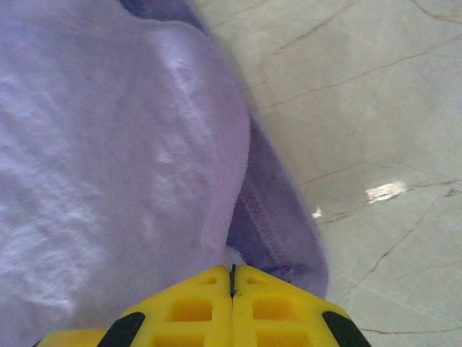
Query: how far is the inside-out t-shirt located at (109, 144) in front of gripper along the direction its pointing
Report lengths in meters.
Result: 0.044
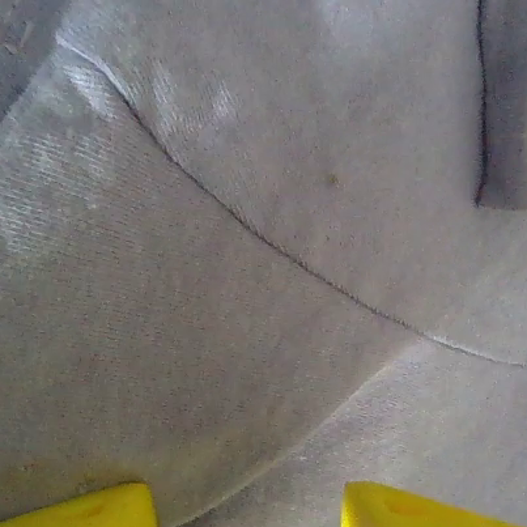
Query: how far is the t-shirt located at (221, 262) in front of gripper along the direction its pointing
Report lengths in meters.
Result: 0.018
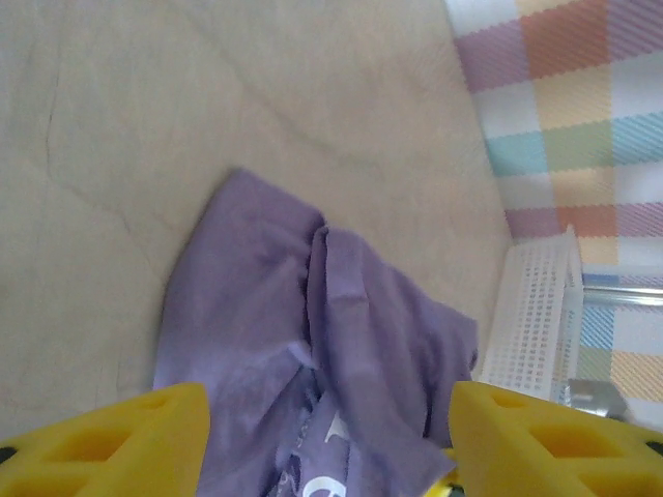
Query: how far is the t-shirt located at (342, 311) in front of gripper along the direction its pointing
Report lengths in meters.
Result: 0.164
